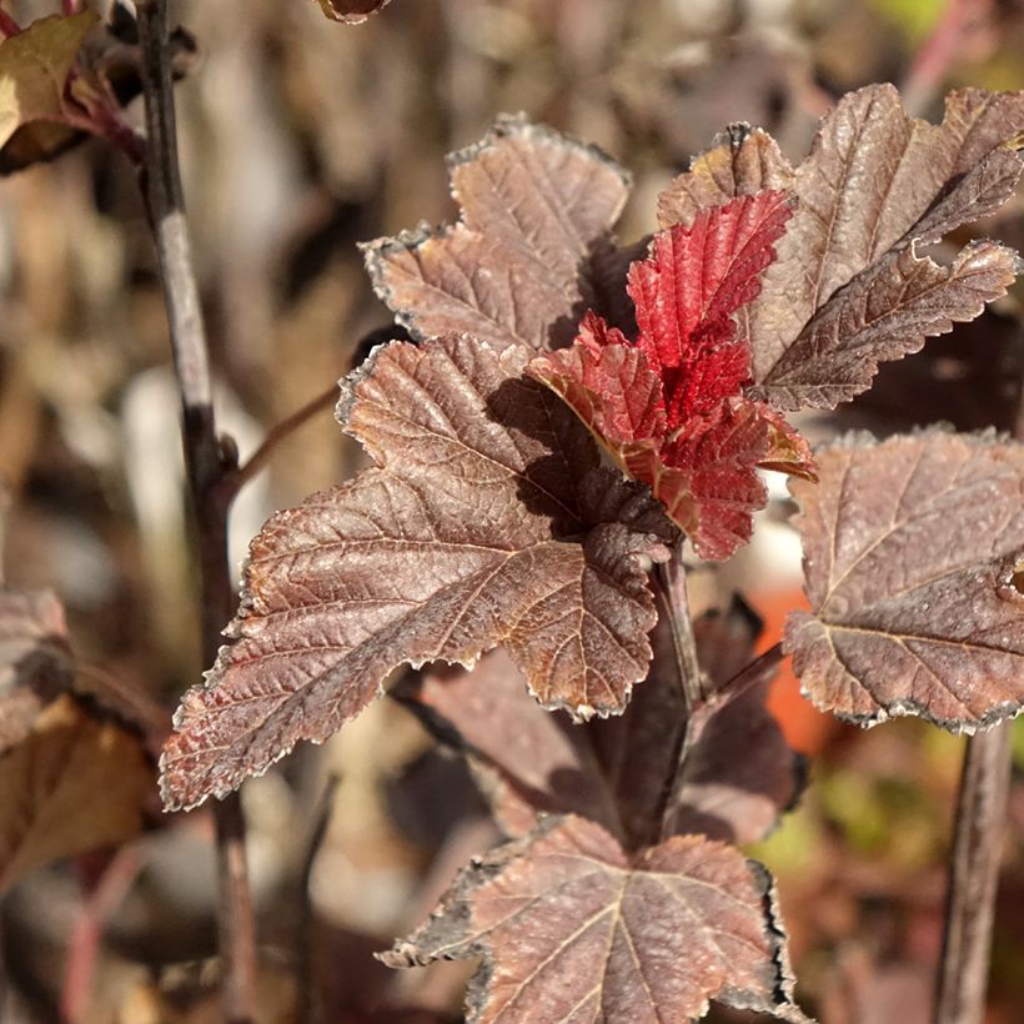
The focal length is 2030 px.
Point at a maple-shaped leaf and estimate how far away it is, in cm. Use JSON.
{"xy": [430, 566], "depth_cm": 21.0}
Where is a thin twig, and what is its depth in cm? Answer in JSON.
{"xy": [686, 676], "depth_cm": 22.6}
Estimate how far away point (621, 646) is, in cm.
20.1
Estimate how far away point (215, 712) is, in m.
0.202
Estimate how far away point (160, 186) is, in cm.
23.3
